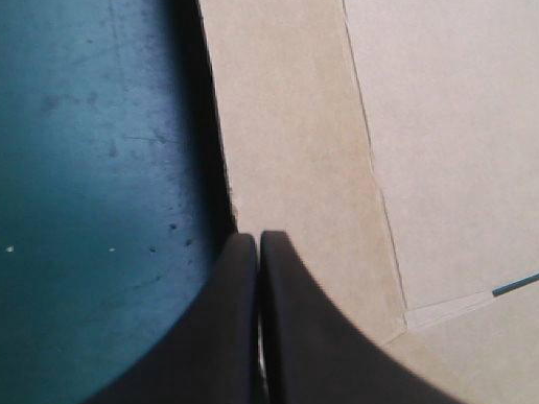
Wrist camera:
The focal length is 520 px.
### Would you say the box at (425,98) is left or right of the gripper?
right

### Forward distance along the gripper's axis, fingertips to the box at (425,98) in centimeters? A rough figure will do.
18

